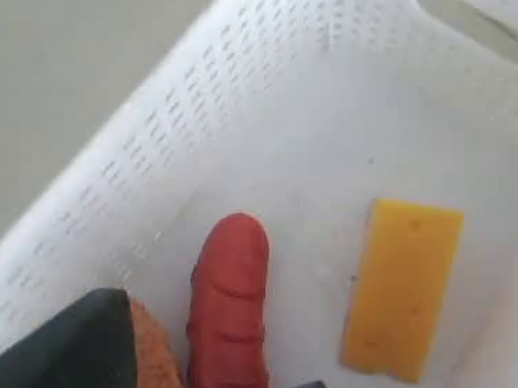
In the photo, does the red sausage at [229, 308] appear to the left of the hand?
Yes.
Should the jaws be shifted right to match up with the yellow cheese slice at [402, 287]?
Yes.
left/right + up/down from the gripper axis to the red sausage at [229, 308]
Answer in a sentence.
In gripper coordinates, pointing the fingers straight at the red sausage at [229, 308] calls for a shift of 4.3 centimetres to the left and 6.6 centimetres down.
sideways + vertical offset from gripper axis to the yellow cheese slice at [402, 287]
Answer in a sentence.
The in-plane displacement from the gripper axis to the yellow cheese slice at [402, 287] amounts to 1.9 centimetres to the right and 6.2 centimetres down.
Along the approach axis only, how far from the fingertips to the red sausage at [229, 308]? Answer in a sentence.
The approach-axis offset between the TCP and the red sausage at [229, 308] is 11.1 centimetres.
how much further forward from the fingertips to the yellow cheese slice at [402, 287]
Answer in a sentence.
Counting only the direction the gripper points, the yellow cheese slice at [402, 287] is ahead of the jaw tips by 11.6 centimetres.
